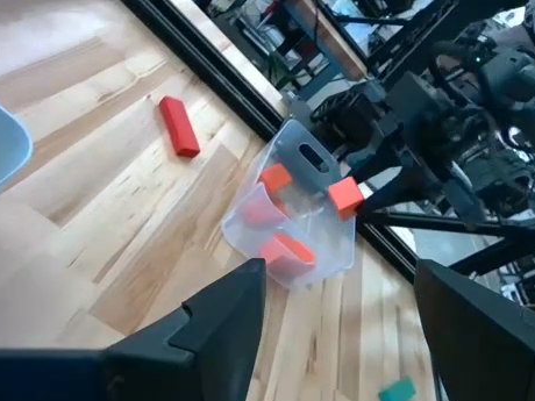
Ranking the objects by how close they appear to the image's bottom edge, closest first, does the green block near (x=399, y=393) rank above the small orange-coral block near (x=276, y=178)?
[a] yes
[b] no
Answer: a
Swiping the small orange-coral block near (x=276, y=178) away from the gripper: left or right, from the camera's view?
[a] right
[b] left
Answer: b
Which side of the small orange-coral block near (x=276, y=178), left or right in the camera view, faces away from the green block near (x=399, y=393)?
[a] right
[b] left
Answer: b
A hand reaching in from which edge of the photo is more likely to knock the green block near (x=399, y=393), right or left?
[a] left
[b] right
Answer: b
